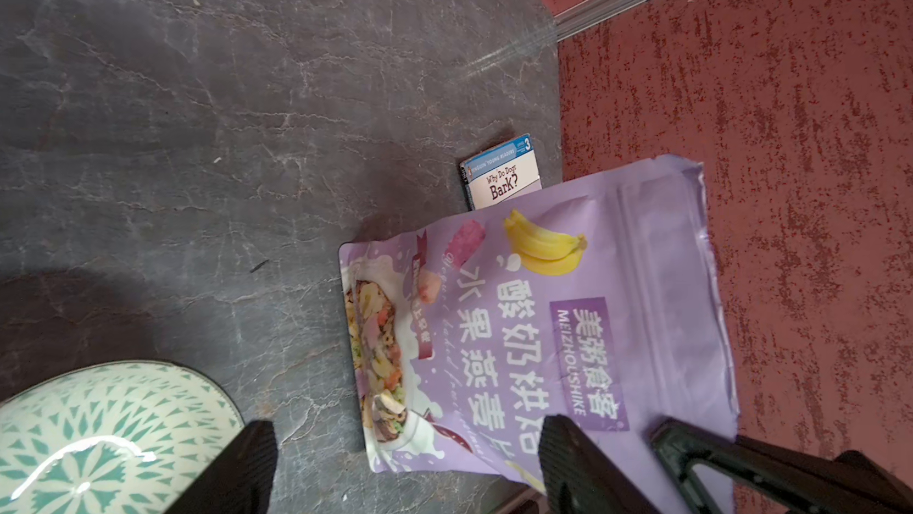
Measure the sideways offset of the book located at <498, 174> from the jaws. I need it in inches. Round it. right 5 inches
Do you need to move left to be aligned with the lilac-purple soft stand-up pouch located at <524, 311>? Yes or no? no
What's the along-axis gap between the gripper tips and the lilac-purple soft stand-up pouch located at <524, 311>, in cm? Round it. 9 centimetres
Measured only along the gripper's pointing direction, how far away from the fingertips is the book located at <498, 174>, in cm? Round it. 39 centimetres
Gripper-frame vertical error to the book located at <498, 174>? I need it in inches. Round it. down 3 inches
